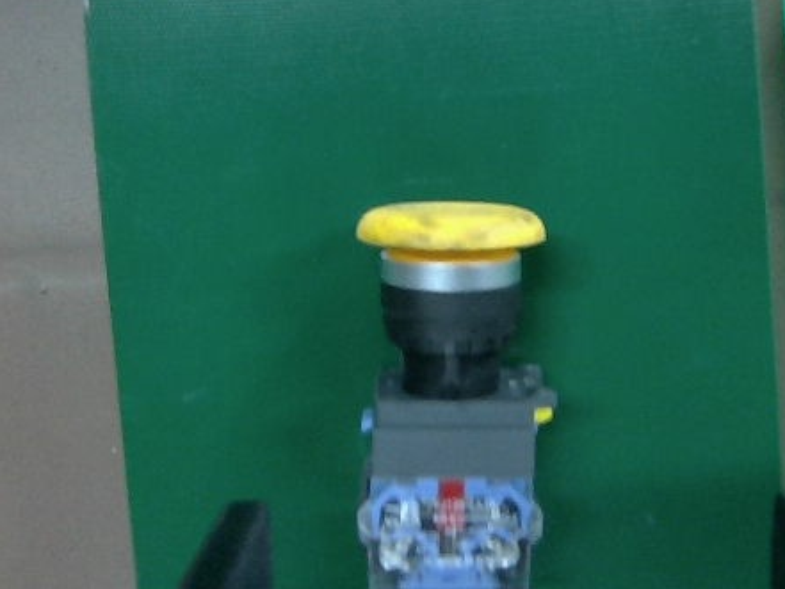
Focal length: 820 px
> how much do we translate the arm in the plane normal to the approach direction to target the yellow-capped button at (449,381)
I'd say 0.013 m to the left and 0.026 m up.
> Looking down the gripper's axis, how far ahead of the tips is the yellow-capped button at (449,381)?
Around 0.008 m to go.
